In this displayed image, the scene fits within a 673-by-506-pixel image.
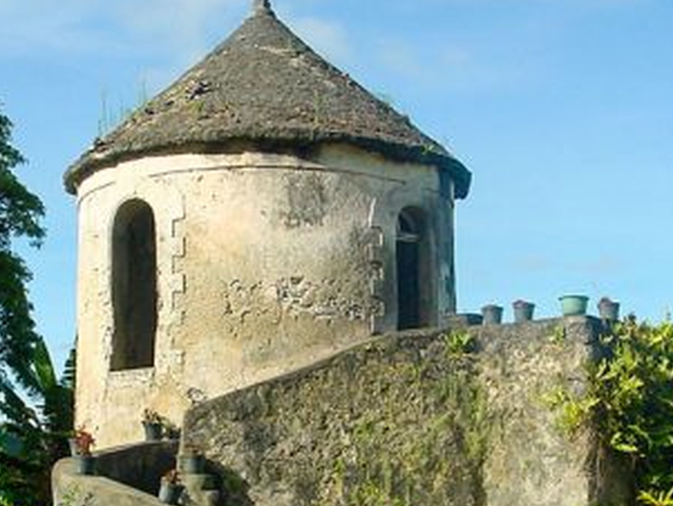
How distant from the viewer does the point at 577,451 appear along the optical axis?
13369mm

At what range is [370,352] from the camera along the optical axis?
14.3 m

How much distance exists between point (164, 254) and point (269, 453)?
3308 millimetres

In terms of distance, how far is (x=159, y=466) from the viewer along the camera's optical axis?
14956mm

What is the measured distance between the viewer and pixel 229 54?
18026 millimetres

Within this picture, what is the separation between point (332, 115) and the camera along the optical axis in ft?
54.4

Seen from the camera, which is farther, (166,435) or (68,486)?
(166,435)

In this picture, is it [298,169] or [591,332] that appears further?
[298,169]

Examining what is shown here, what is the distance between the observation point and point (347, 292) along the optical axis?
16106mm

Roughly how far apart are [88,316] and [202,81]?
10.4 ft

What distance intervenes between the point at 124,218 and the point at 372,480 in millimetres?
5053

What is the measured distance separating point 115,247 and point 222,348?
2183mm

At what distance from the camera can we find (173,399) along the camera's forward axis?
52.3ft

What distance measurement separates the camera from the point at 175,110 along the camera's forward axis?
16915 millimetres

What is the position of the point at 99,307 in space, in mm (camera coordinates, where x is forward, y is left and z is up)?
(16983, 2833, -650)

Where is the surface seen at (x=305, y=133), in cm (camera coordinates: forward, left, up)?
(1606, 35, 133)

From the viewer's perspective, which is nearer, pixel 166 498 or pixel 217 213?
pixel 166 498

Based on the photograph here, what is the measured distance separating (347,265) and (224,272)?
139 centimetres

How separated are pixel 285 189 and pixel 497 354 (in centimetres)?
337

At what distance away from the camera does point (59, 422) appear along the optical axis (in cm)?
2063

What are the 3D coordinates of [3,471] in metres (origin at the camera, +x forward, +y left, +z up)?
(20.14, 4.77, -3.12)
